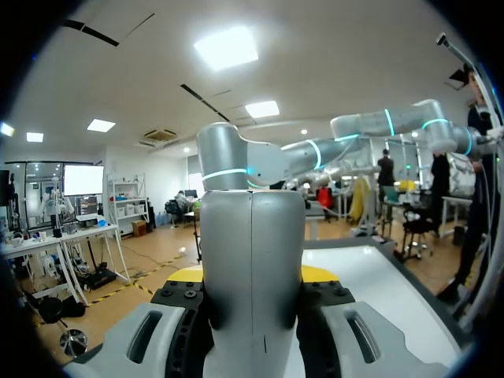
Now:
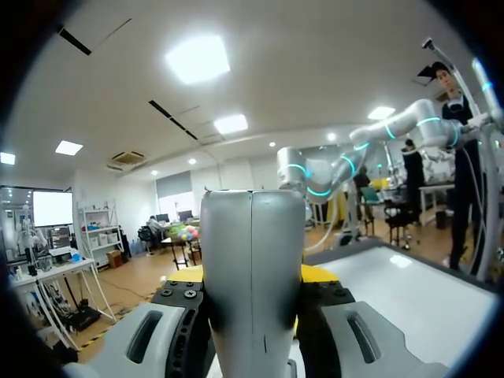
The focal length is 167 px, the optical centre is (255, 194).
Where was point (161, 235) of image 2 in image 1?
[187, 210]
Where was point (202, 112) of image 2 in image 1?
[234, 96]
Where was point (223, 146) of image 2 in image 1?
[254, 130]
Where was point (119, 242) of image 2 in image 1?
[145, 213]
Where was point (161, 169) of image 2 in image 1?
[192, 147]
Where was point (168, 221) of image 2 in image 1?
[196, 197]
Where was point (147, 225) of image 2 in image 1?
[175, 199]
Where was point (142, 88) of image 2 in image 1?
[173, 73]
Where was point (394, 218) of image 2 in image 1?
[411, 223]
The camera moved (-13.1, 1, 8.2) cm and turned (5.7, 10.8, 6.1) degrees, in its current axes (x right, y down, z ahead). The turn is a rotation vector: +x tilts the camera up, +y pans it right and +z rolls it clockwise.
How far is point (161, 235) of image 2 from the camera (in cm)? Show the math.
In image 1: (187, 210)
Lens distortion: too large to triangulate
Estimated depth ≈ 437.6 cm
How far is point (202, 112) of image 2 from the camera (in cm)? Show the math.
In image 1: (234, 96)
Lens distortion: too large to triangulate
Estimated depth ≈ 243.6 cm
